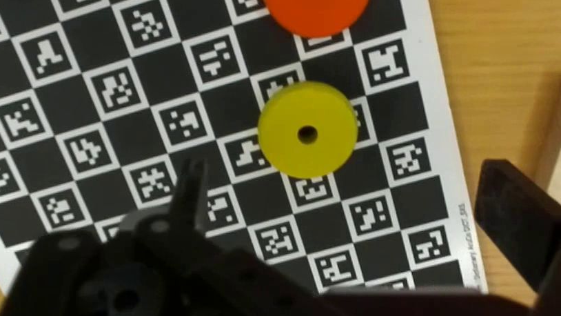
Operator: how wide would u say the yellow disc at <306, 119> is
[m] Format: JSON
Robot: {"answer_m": 0.036}
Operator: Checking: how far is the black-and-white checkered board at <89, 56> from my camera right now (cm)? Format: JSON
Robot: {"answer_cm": 18.9}
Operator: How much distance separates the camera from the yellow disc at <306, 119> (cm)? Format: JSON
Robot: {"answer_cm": 18.5}
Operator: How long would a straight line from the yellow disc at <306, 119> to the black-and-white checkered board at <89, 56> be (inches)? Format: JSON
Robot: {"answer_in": 3.3}
